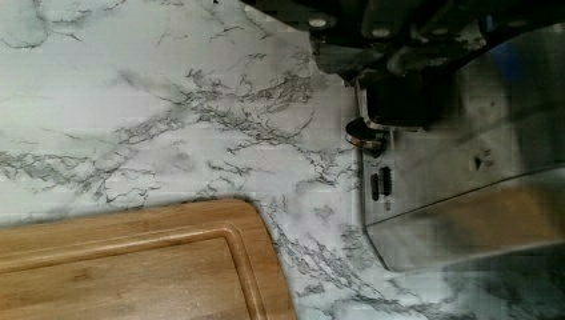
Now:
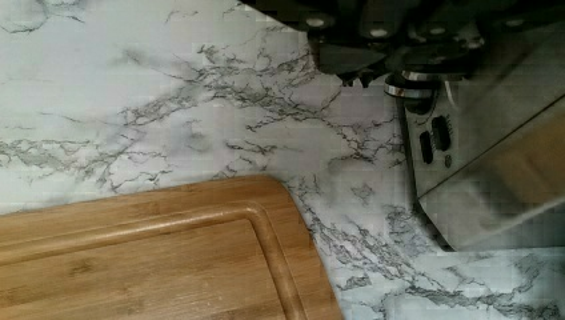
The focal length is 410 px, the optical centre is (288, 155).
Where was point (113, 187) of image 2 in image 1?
[108, 200]
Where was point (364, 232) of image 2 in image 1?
[322, 247]
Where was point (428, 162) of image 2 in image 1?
[375, 199]
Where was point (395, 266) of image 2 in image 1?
[345, 277]
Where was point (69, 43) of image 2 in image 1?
[68, 62]
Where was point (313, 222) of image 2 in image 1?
[280, 237]
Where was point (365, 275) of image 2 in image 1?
[320, 284]
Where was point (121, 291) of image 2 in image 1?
[116, 296]
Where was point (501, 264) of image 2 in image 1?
[433, 278]
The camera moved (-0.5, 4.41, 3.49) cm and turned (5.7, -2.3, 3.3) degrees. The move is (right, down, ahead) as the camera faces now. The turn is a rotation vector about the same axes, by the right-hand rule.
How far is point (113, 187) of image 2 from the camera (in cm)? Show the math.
In image 1: (108, 200)
Lens distortion: small
With the camera's turn undone = (108, 200) rotated by (-5.7, 2.3, -3.3) degrees = (128, 251)
Parallax in y = 251 - 187 = 64 px
Pixels from centre = 251 - 155 = 96 px
Depth = (focal length · move down - pixels from centre · move ahead) / parallax = (410 · 4.41 - 96 · 3.49) / 64 = (1808.1 - 335.04) / 64 = 1473.06 / 64 = 23.0 cm
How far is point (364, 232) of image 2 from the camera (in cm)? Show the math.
In image 1: (322, 247)
Lens distortion: small
With the camera's turn undone = (322, 247) rotated by (-5.7, 2.3, -3.3) degrees = (346, 289)
Parallax in y = 289 - 232 = 57 px
Pixels from centre = 289 - 155 = 134 px
Depth = (focal length · move down - pixels from centre · move ahead) / parallax = (410 · 4.41 - 134 · 3.49) / 57 = (1808.1 - 467.66) / 57 = 1340.44 / 57 = 23.5 cm
